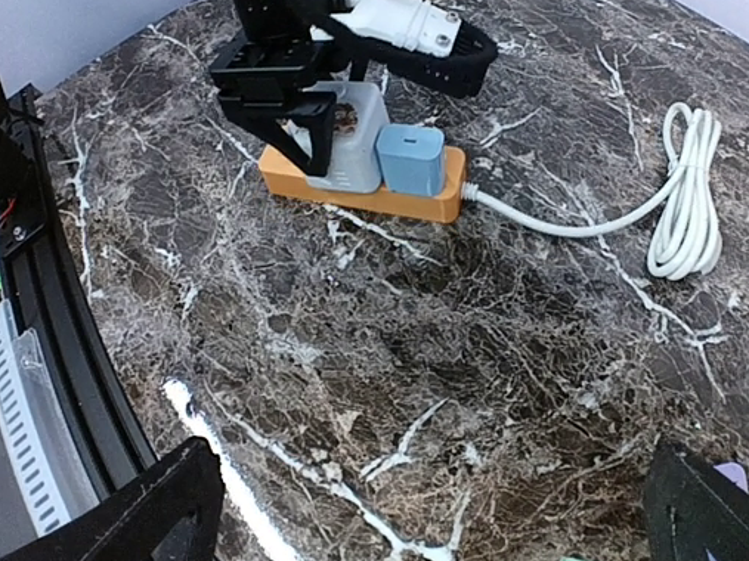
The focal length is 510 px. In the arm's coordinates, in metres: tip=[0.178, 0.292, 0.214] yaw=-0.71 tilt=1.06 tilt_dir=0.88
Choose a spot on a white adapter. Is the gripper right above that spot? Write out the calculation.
White adapter: pixel (393, 16)
Spot straight below the gripper: (448, 511)
Error right in the image ≈ -0.022 m
Error up in the image ≈ 0.221 m
Image right, in the arm's axes = (cos(yaw), sin(yaw)) = (cos(-0.71), sin(-0.71)) = (0.758, -0.652)
Image up, in the arm's axes = (-sin(yaw), cos(yaw)) = (0.652, 0.758)
Move = error right × image right + error up × image up = -0.022 × (0.758, -0.652) + 0.221 × (0.652, 0.758) = (0.127, 0.182) m
Goal = tip + move = (0.178, 0.292) + (0.127, 0.182) = (0.305, 0.474) m
Length of the move = √(0.127² + 0.182²) = 0.222 m
Lined up (within 0.02 m)? 0.222 ≥ 0.02, so no
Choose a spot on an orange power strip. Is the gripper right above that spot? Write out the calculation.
Orange power strip: pixel (420, 208)
Spot straight below the gripper: (448, 511)
Error right in the image ≈ -0.017 m
Error up in the image ≈ 0.204 m
Image right, in the arm's axes = (cos(yaw), sin(yaw)) = (cos(-0.71), sin(-0.71)) = (0.758, -0.652)
Image up, in the arm's axes = (-sin(yaw), cos(yaw)) = (0.652, 0.758)
Move = error right × image right + error up × image up = -0.017 × (0.758, -0.652) + 0.204 × (0.652, 0.758) = (0.120, 0.166) m
Goal = tip + move = (0.178, 0.292) + (0.120, 0.166) = (0.298, 0.458) m
Length of the move = √(0.120² + 0.166²) = 0.205 m
Lined up (within 0.02 m)? 0.205 ≥ 0.02, so no
